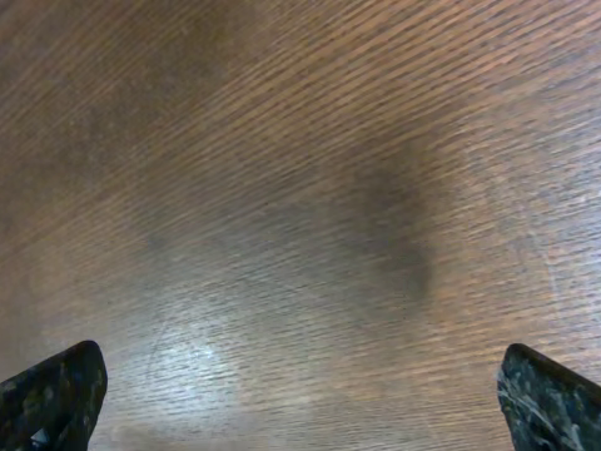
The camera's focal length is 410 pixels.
The surface at <488, 252> is how far from the camera, in centimetres? Roughly is fine. 12 centimetres.
Determine the distance from the surface at <120, 48> to the surface at <232, 234>. I need it in centimetres. Roughly is fine. About 7 centimetres.
In this picture, how far from the camera is the surface at <120, 48>, in centimetres? Roughly is fine. That's 14 centimetres.
Quick check: how far is the surface at <493, 351> from the surface at <333, 167>, in centimetres? Roughly is fine. 8 centimetres or so.
Checking: how far is the surface at <398, 31> from the surface at <488, 252>, in centimetres? Roughly is fine. Estimated: 7 centimetres.
